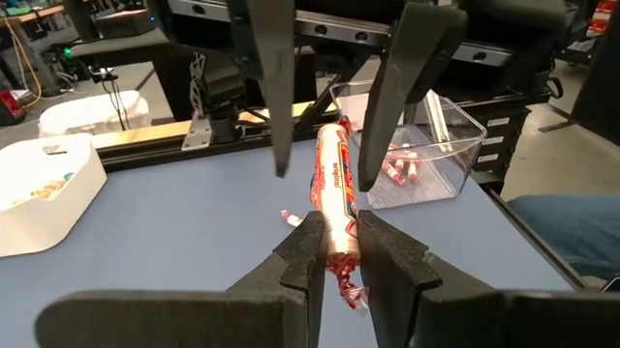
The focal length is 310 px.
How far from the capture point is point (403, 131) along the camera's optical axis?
57.3 centimetres

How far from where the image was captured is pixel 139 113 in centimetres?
145.5

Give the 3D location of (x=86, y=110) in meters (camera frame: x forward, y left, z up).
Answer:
(1.426, 1.036, 0.306)

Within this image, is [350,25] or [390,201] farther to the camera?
[390,201]

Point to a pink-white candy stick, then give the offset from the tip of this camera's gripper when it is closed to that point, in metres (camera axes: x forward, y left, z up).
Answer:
(333,188), offset (0.001, 0.003, 0.015)

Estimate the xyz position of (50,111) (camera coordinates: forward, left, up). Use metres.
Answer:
(1.480, 1.247, 0.313)

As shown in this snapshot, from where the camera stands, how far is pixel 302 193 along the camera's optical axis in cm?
46.4

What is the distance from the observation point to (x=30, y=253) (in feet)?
1.374

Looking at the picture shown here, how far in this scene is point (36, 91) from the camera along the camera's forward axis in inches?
138.14

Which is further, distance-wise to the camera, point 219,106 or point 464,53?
point 219,106

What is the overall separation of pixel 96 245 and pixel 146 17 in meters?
0.749

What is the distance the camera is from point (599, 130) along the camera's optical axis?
6.233 feet

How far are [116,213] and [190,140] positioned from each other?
18.5cm

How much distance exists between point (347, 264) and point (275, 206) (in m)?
0.357

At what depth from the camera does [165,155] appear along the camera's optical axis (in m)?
0.569

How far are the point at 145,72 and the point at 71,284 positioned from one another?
371.1cm

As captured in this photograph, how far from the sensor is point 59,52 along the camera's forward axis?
3917 millimetres

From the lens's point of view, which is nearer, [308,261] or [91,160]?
[308,261]
